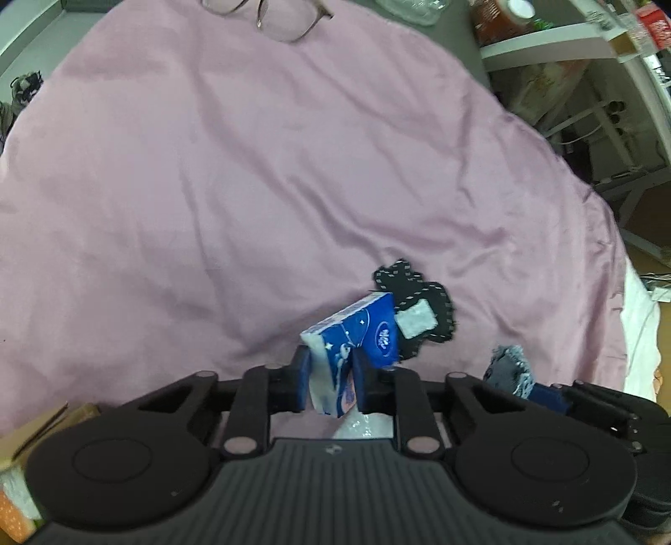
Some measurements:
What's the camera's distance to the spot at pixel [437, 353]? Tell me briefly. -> The depth is 224 millimetres.
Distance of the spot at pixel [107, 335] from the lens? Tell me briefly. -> Roughly 150 millimetres from the viewpoint.
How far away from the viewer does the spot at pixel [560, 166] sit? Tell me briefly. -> Close to 335 millimetres.
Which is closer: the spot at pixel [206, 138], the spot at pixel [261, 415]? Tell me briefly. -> The spot at pixel [261, 415] is nearer the lens.
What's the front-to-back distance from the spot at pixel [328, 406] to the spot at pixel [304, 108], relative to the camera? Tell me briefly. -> Estimated 65 millimetres.
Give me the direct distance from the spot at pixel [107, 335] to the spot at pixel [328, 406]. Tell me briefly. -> The distance is about 136 millimetres.
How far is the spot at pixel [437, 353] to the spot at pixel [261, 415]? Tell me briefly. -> That's roughly 183 millimetres.
